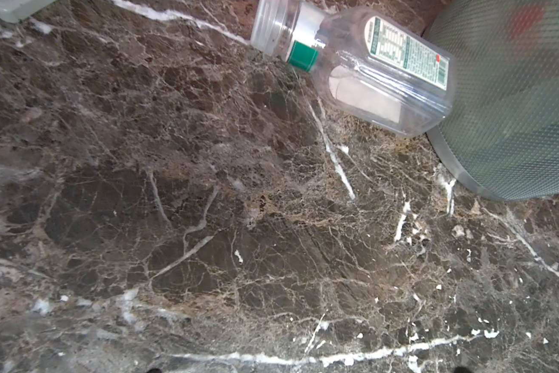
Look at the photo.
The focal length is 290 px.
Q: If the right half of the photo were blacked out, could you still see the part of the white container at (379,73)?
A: No
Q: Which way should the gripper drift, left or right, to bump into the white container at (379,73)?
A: Right
